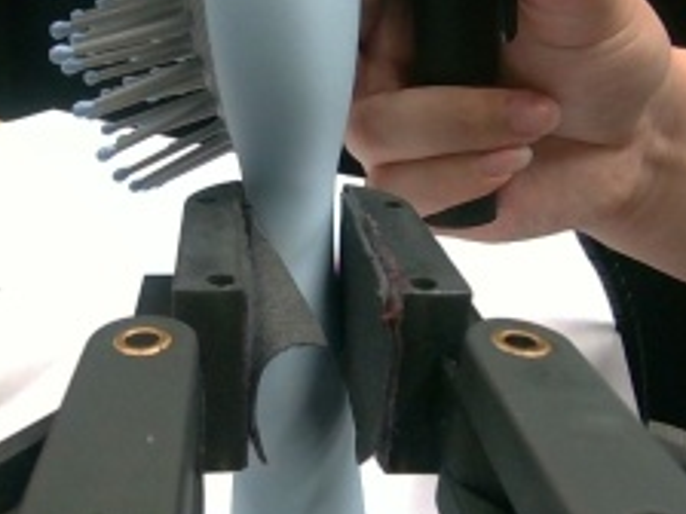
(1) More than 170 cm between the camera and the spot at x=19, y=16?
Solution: Nope.
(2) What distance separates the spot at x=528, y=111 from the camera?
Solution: Approximately 19.3 cm.
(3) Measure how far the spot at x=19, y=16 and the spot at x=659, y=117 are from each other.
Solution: Approximately 130.9 cm.
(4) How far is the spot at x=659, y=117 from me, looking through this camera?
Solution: Approximately 24.0 cm.
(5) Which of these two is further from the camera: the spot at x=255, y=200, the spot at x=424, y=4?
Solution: The spot at x=424, y=4.
